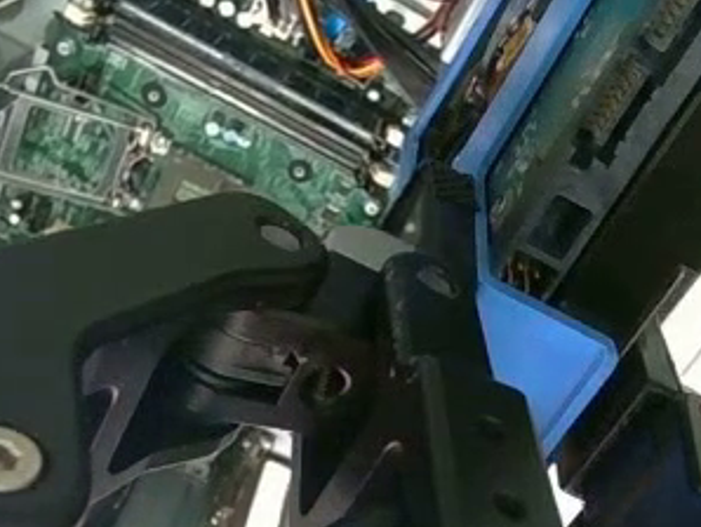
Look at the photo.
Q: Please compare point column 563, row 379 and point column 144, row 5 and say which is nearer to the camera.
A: point column 563, row 379
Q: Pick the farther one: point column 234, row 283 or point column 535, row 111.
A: point column 535, row 111
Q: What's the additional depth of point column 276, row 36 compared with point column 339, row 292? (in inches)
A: 11.6
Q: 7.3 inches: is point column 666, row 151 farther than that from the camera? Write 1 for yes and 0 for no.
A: 0
